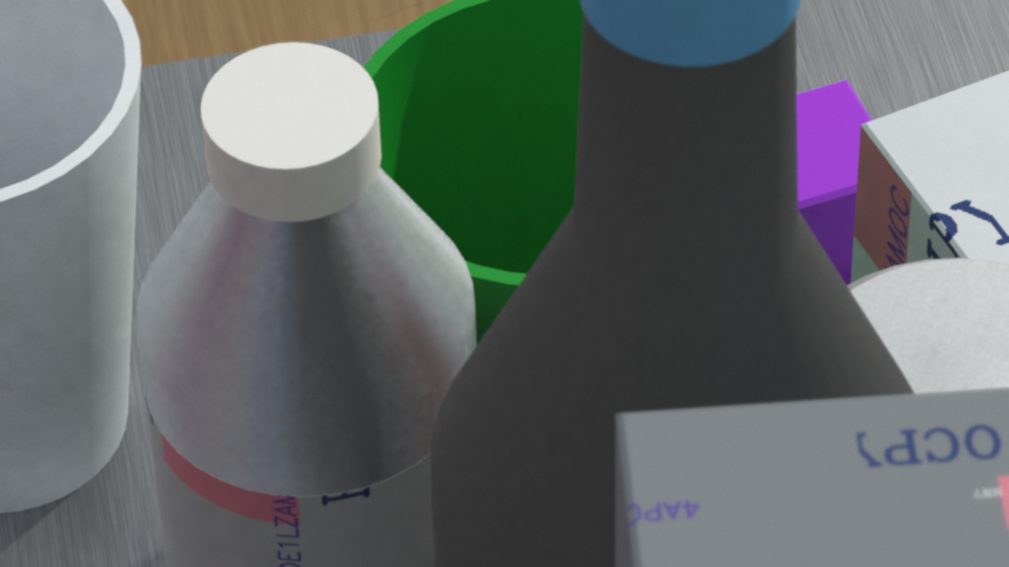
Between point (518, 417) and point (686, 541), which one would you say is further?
point (518, 417)

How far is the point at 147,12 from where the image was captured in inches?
88.69

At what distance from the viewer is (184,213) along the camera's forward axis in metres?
0.933

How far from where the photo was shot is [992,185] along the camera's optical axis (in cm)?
83.4

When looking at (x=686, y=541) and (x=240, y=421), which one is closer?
(x=686, y=541)

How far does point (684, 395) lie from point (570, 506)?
1.03 inches

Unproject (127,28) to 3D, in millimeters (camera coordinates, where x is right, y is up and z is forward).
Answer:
(-73, 49, 824)

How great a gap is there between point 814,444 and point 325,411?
0.821 ft

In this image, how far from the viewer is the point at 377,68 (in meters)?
0.831

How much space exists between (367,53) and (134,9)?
4.276 ft

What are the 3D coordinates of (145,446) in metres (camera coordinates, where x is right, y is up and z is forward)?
(-0.075, -0.034, 0.888)

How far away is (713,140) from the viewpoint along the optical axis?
0.570 meters

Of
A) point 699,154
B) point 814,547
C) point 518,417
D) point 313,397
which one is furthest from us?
point 313,397

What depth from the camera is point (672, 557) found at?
483mm

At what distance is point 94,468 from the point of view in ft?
2.890

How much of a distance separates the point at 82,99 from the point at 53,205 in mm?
56

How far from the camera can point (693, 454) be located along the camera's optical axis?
0.493m
